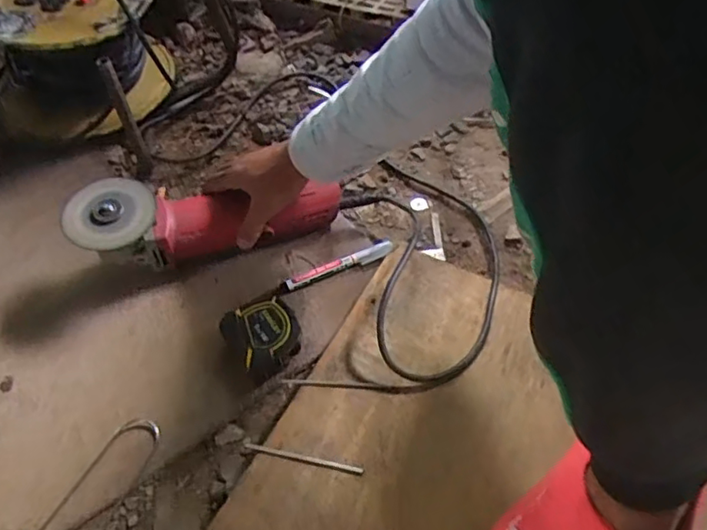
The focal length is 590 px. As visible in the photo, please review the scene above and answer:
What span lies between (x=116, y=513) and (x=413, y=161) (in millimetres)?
544

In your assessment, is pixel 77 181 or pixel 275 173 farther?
pixel 77 181

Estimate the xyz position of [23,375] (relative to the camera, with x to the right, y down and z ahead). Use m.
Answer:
(-0.338, 0.113, 0.599)

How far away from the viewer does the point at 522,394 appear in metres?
0.567

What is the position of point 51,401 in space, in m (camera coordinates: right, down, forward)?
(-0.299, 0.135, 0.581)

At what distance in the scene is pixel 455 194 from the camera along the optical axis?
30.40 inches

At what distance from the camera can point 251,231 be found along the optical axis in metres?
0.659

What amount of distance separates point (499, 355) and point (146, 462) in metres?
0.357

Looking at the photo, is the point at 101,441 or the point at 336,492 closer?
the point at 336,492

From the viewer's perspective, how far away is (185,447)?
1.858 feet

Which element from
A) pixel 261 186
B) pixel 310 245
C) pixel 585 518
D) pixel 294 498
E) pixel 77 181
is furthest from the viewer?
pixel 77 181

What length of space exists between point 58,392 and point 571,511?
0.484 meters

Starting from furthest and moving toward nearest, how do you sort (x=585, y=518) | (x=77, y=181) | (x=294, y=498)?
(x=77, y=181)
(x=294, y=498)
(x=585, y=518)

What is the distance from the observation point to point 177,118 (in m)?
0.857

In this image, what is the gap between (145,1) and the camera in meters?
0.847

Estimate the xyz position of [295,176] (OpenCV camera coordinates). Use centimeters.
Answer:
(-6.1, -9.4, 62.9)

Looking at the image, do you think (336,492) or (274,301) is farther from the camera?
(274,301)

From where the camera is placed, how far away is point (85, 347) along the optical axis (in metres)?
0.627

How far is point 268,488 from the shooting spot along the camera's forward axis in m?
0.502

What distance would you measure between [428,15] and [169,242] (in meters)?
0.358

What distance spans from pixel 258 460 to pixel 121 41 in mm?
596

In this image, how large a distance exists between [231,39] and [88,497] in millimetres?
712

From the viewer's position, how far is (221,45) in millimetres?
948
